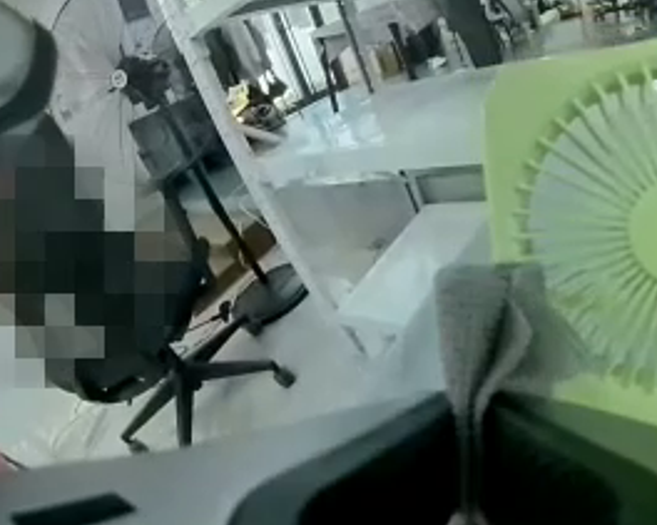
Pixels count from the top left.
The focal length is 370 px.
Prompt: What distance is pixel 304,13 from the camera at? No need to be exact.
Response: 14 ft

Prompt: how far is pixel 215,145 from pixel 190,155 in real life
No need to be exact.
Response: 8 ft

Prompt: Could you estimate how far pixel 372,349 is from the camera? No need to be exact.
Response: 4 ft

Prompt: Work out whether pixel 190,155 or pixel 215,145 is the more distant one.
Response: pixel 215,145

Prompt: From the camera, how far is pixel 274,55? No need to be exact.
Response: 14 ft

